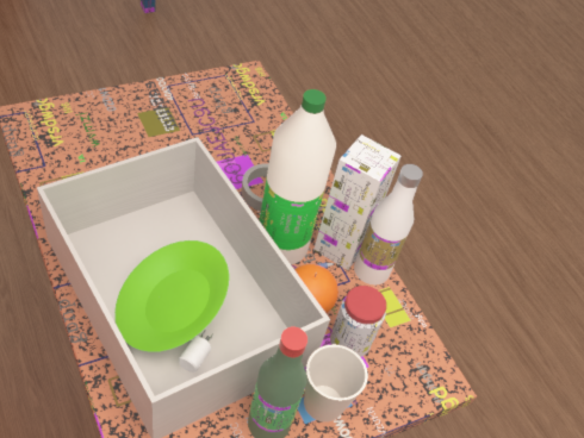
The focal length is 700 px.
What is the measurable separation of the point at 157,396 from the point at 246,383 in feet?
0.492

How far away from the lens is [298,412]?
0.964 metres

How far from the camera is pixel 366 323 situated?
95.7 centimetres

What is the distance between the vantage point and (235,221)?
1083 millimetres

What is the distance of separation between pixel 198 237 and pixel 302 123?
30.3cm

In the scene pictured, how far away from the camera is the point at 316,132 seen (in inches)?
36.95

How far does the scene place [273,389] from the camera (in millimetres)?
820

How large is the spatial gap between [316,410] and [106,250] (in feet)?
1.369

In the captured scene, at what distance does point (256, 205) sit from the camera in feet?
3.893

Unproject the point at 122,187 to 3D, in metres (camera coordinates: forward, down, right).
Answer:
(1.091, -0.049, -0.265)

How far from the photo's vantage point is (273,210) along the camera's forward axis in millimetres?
1040

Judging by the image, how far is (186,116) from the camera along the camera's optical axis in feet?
4.327

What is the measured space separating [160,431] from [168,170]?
42.4 centimetres

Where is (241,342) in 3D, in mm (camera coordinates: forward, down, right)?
(1020, 182, -75)

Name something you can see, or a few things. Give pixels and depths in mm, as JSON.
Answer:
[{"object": "bottle", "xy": [279, 389], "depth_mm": 817}, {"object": "plate", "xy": [172, 295], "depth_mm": 1023}, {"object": "plug", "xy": [196, 352], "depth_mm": 962}, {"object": "cup", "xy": [333, 380], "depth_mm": 980}]
